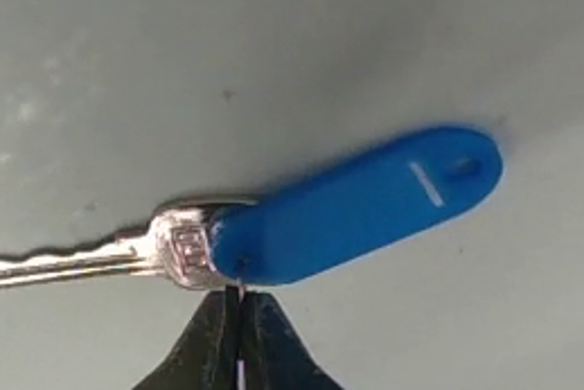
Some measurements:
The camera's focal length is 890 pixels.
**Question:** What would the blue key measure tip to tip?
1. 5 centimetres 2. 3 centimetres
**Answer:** 1

